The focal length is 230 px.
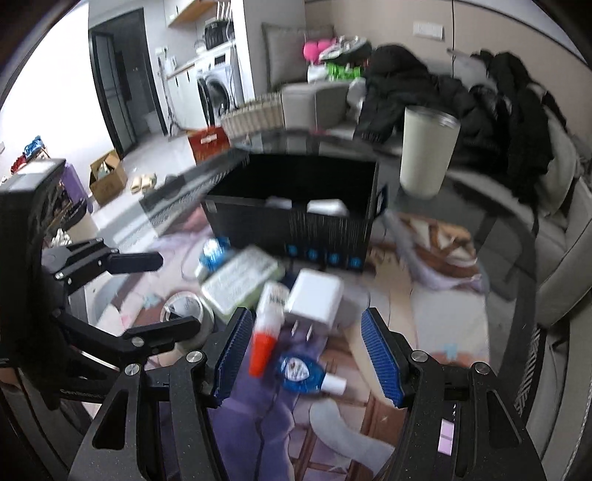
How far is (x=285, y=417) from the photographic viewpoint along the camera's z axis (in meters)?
0.14

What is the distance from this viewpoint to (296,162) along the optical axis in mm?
275

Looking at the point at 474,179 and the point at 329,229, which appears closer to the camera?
the point at 329,229

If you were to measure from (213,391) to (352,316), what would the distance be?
155mm

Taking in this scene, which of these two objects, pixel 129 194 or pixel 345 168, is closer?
pixel 345 168

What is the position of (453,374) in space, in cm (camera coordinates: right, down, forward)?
(5.6, 4.5, 6.5)

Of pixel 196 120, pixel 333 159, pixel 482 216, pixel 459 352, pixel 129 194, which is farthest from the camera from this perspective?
pixel 196 120

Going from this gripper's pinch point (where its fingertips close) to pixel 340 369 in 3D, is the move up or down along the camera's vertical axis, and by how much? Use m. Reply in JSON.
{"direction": "down", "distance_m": 0.055}

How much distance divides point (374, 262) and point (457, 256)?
0.363ft

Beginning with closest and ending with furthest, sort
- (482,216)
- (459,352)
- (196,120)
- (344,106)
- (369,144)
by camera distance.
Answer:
(459,352)
(482,216)
(369,144)
(344,106)
(196,120)

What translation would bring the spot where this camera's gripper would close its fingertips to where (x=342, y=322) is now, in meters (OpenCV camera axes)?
(0.031, 0.022, 0.066)

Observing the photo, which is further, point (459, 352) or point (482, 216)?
point (482, 216)

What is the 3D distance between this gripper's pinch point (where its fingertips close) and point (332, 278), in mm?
72

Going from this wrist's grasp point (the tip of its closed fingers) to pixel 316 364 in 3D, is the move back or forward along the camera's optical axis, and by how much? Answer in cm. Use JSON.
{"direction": "forward", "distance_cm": 3.1}

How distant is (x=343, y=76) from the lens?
0.87m

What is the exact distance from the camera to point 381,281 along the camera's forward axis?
0.725ft

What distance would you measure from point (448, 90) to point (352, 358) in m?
0.95

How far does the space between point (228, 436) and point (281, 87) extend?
1.58 meters

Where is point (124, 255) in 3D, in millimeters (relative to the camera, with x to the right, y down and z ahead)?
(-154, -1, 147)

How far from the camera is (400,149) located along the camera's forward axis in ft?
2.04

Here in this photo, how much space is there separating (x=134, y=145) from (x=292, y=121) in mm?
3005

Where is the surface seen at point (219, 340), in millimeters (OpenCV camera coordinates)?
(-37, 35, 86)

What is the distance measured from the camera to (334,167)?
264 millimetres

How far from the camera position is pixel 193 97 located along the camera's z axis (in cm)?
165.2

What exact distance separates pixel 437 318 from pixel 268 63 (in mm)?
1544

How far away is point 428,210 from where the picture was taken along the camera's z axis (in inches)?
11.67

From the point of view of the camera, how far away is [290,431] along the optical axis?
13.5 centimetres
